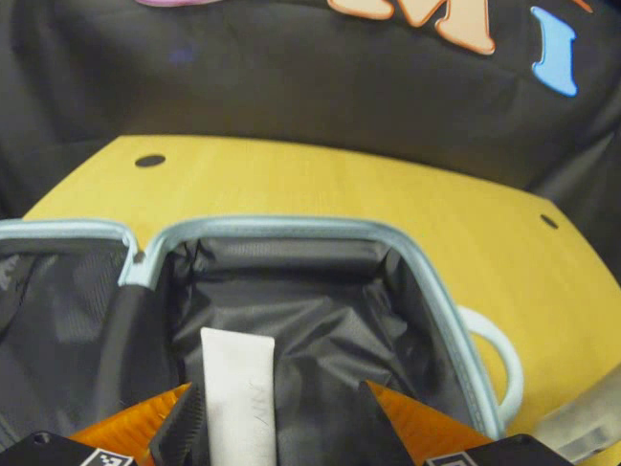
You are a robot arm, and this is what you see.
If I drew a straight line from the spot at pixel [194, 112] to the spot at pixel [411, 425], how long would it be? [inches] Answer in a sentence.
Going straight from the spot at pixel [194, 112] to the spot at pixel [411, 425] covers 24.2 in.

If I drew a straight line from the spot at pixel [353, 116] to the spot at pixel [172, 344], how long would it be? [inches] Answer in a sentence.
Going straight from the spot at pixel [353, 116] to the spot at pixel [172, 344] covers 21.0 in.

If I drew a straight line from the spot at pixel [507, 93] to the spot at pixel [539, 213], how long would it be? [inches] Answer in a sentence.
Going straight from the spot at pixel [507, 93] to the spot at pixel [539, 213] covers 12.8 in.

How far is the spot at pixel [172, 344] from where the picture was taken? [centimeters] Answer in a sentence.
The spot at pixel [172, 344] sits 19.1 cm from the camera.

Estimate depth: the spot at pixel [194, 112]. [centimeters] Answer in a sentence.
The spot at pixel [194, 112] lies at roughly 52.2 cm from the camera.

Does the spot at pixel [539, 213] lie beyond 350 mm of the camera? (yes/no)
yes

